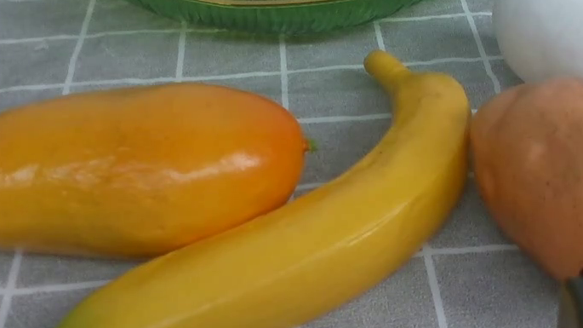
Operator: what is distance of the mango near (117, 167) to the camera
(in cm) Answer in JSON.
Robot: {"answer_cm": 24.6}
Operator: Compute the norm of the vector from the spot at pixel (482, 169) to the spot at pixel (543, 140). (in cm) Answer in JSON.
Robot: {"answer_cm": 3.1}
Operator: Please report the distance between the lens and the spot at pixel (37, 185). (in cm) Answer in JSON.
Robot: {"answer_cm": 25.0}
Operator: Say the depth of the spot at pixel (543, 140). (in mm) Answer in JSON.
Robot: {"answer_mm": 233}
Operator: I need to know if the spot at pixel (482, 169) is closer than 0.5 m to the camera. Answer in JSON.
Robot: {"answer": true}
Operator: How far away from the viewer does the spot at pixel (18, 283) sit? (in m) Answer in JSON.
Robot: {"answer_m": 0.279}
